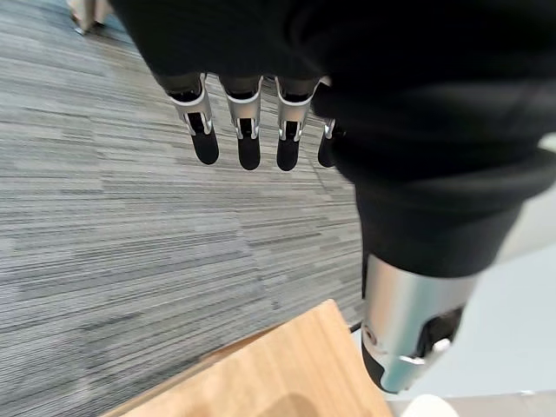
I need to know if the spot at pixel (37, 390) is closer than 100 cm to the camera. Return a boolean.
true
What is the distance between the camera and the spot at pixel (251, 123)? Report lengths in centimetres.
Its depth is about 15.8 cm.
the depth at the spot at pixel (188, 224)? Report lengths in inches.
Its depth is about 30.7 in.
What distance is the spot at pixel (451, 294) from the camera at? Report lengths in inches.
Depth: 2.8 in.
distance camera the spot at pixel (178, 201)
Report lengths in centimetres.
It's about 80.2 cm away.
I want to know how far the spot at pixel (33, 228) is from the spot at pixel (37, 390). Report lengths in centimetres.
My estimate is 32.2 cm.
